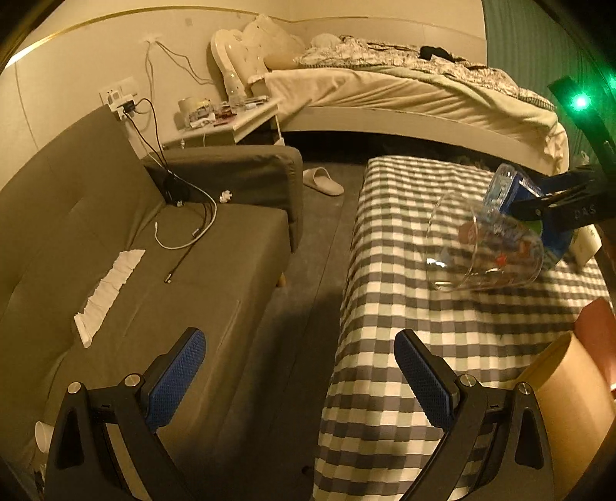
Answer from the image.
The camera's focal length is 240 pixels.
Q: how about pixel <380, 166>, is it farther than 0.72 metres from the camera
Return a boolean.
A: False
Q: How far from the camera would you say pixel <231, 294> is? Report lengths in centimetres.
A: Around 45.2 centimetres.
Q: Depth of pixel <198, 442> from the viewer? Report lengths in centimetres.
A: Roughly 29.0 centimetres.
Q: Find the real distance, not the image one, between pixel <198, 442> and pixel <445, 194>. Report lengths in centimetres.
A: Approximately 52.4 centimetres.
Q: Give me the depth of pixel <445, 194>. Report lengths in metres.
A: Estimated at 0.242 metres.
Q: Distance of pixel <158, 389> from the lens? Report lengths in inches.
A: Its depth is about 2.5 inches.
